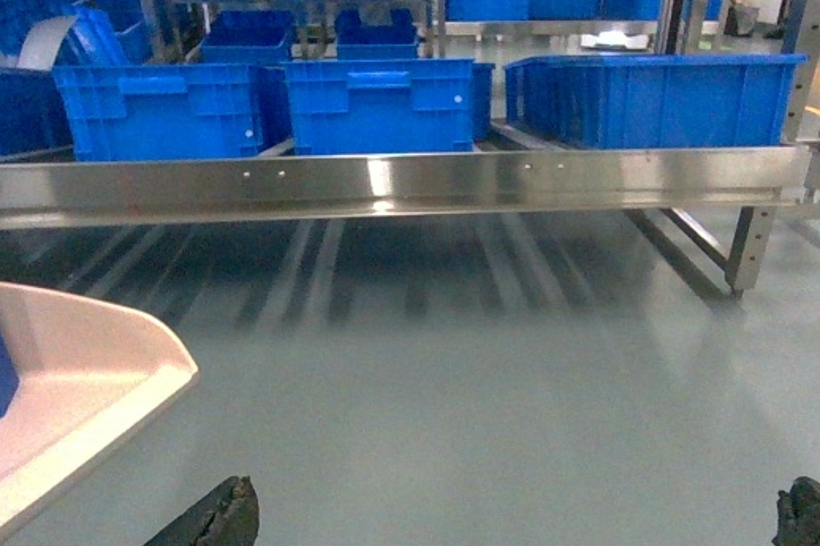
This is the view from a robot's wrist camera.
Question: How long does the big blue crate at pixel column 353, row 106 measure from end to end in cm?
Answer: 30.0 cm

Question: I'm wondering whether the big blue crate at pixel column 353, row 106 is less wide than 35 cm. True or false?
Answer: True

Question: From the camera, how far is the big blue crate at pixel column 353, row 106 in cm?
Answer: 104.5 cm

